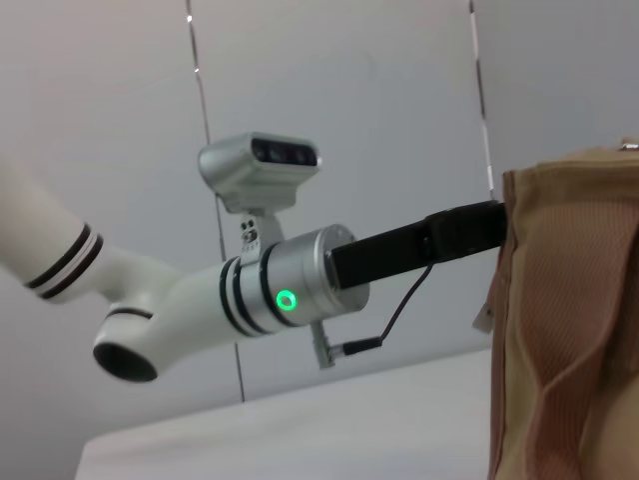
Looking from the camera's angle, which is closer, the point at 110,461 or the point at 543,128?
the point at 110,461

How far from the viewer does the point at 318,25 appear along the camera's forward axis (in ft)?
2.687

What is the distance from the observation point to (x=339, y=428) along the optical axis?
65.8 cm

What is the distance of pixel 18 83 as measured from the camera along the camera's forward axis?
2.402 feet

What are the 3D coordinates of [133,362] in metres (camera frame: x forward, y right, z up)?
(0.450, -0.143, -0.089)

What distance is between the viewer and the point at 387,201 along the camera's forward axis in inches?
33.53

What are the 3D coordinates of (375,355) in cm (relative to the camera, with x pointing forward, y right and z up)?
(85.6, 7.0, -16.1)

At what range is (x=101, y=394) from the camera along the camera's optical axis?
2.486 feet

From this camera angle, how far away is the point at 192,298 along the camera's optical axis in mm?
430

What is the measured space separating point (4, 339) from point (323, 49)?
54.4 cm

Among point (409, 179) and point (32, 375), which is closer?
point (32, 375)

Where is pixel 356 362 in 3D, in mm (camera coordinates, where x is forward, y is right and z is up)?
(850, 43, -170)

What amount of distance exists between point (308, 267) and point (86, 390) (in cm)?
50.1

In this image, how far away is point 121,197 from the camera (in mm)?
765

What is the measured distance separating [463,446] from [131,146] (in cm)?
52.5

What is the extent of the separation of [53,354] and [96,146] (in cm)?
26.0

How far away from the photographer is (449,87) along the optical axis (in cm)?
86.6

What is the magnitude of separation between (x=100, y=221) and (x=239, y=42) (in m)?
0.291

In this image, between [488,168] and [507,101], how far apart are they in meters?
0.102

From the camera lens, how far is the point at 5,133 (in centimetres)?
73.0
